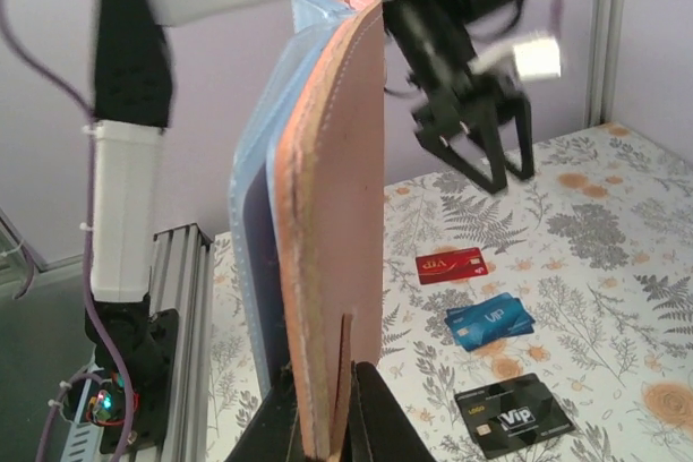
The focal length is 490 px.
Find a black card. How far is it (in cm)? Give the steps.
Location: (512, 413)
Edge pixels: (468, 428), (554, 399)
Apparent span = sqrt((554 - 468)^2 + (428 - 399)^2) = 91 px
Physical span ≈ 8.7 cm
Distance from the camera = focal length * physical span / apparent span = 490 * 8.7 / 91 = 46.8 cm
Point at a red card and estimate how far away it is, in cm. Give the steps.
Location: (459, 264)
Edge pixels: (418, 271), (483, 260)
Apparent span = sqrt((483 - 418)^2 + (271 - 260)^2) = 66 px
Physical span ≈ 8.4 cm
Distance from the camera = focal length * physical span / apparent span = 490 * 8.4 / 66 = 62.4 cm
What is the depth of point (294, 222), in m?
0.06
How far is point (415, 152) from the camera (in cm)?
82.6
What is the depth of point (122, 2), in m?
0.35
